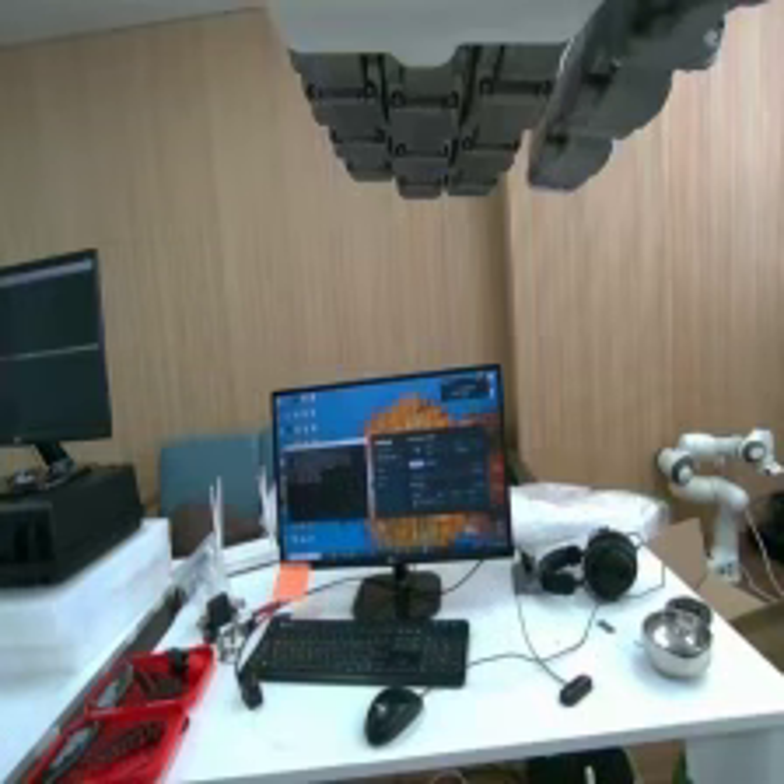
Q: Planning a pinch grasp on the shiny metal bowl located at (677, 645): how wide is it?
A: 0.107 meters or so.
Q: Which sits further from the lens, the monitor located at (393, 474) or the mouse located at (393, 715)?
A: The monitor is the farther one.
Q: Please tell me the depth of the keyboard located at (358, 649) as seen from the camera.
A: About 0.957 meters from the camera.
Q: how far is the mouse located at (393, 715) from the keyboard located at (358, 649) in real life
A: It comes to 0.202 meters.
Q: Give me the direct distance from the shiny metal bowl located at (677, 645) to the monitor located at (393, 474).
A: Somewhere around 0.594 meters.
